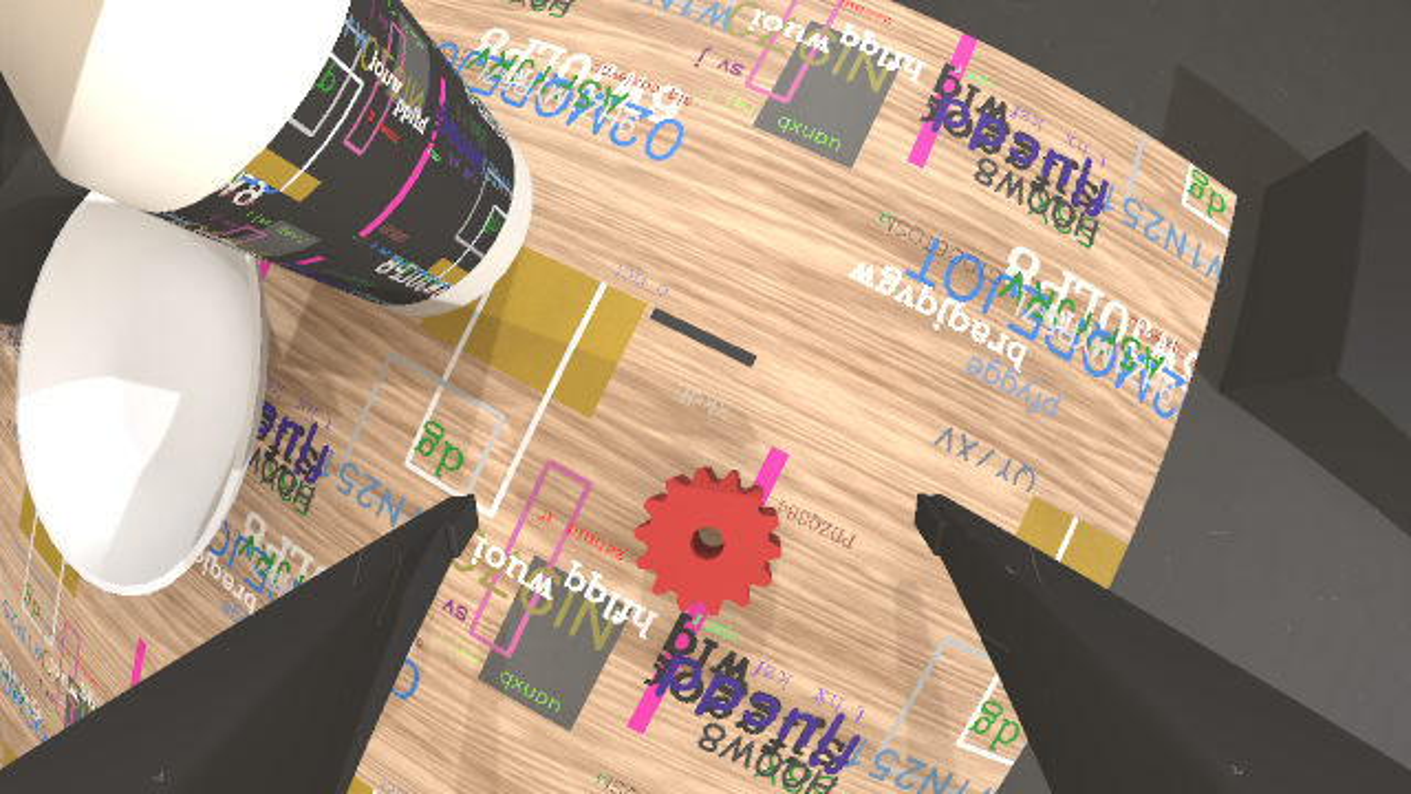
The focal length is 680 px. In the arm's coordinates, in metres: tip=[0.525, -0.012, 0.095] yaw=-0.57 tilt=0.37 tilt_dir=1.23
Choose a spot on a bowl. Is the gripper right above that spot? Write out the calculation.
Bowl: at (139, 393)
Spot straight below the gripper: (698, 510)
Gap right in the picture ≈ -0.195 m
Gap up in the picture ≈ 0.028 m
Picture right, in the arm's axes = (cos(yaw), sin(yaw)) = (cos(-0.57), sin(-0.57)) = (0.842, -0.540)
Picture up, in the arm's axes = (-sin(yaw), cos(yaw)) = (0.540, 0.842)
Move = gap right × picture right + gap up × picture up = -0.195 × (0.842, -0.540) + 0.028 × (0.540, 0.842) = (-0.149, 0.129) m
New position = tip + move = (0.525, -0.012) + (-0.149, 0.129) = (0.376, 0.117) m
Distance to move = √((-0.149)² + 0.129²) = 0.197 m
Lined up (within 0.02 m)? 0.197 ≥ 0.02, so no
